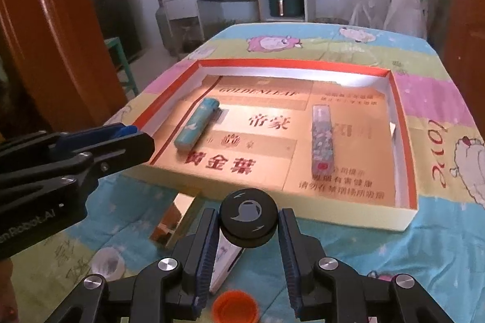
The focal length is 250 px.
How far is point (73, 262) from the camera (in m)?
0.18
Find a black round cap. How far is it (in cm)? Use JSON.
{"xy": [247, 214], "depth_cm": 12.0}
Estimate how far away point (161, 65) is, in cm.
224.9
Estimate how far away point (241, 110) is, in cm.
31.4
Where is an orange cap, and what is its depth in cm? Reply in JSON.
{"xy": [235, 309], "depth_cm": 14.6}
